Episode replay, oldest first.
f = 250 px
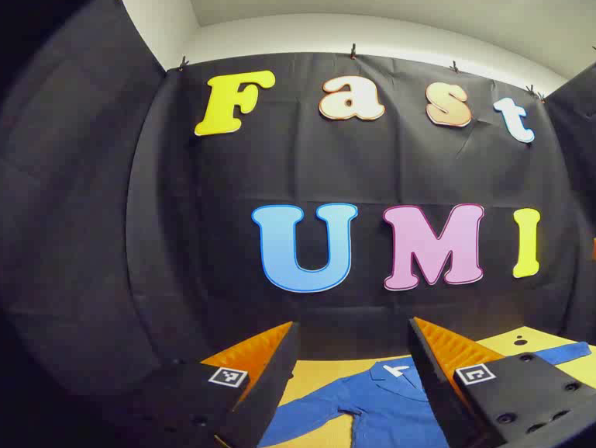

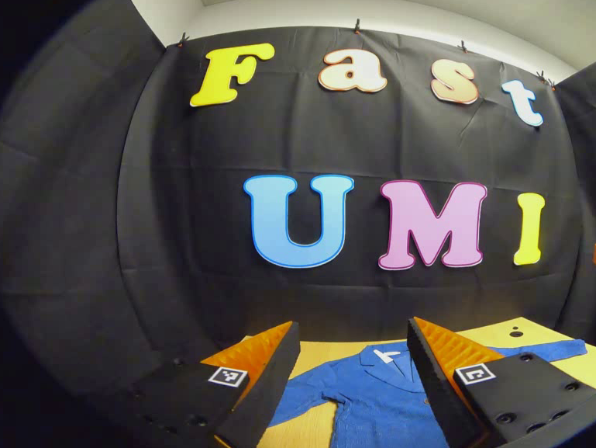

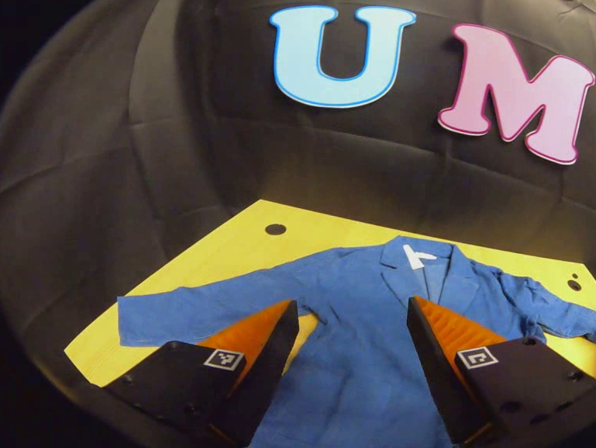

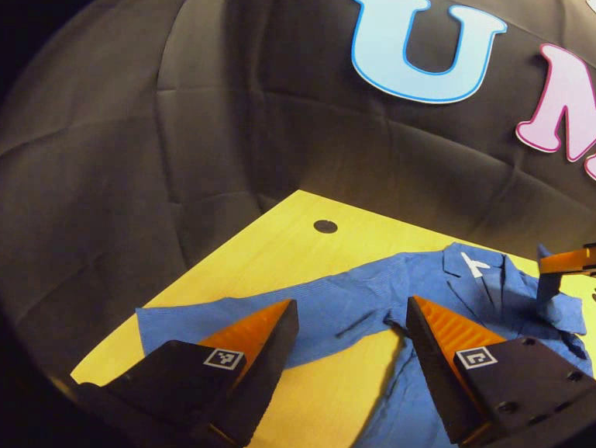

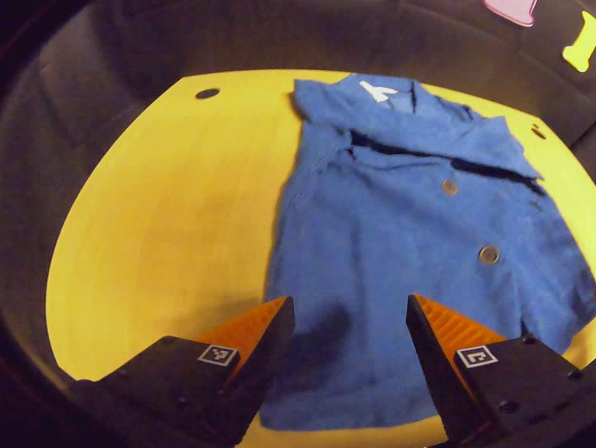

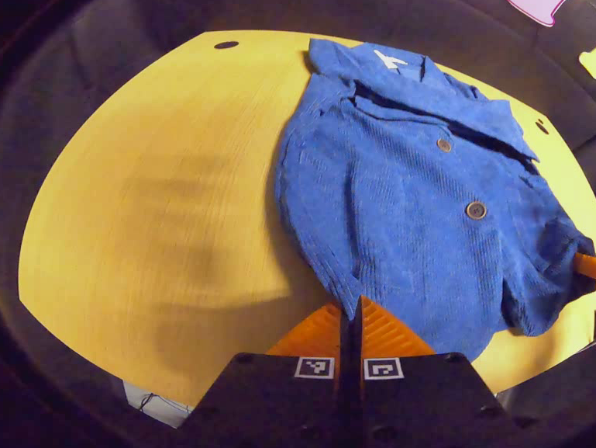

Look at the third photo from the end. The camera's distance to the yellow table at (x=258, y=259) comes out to 18.0 in.
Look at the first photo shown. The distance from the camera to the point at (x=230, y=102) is 35.1 in.
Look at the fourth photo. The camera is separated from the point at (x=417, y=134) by 17.4 in.
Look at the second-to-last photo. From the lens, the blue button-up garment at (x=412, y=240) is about 9.2 in away.
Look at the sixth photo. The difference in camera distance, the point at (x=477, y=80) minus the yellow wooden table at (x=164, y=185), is 8.5 in.
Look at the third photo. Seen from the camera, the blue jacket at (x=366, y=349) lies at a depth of 11.7 in.
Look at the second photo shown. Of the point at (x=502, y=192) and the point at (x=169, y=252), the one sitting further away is the point at (x=169, y=252).
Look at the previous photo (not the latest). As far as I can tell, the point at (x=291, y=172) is 11.3 in from the camera.
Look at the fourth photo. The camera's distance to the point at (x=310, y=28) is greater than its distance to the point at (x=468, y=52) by 4.9 in.
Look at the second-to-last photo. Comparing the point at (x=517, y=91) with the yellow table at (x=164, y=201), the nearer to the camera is the yellow table at (x=164, y=201).
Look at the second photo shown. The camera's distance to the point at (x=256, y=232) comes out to 30.8 in.
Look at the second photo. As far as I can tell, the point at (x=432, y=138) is 26.8 in from the camera.
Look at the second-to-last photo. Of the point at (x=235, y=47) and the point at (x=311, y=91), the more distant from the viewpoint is the point at (x=235, y=47).
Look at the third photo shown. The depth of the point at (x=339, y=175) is 23.3 in.
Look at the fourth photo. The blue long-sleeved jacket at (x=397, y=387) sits 8.5 in from the camera.
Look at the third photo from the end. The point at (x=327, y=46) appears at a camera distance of 16.5 in.
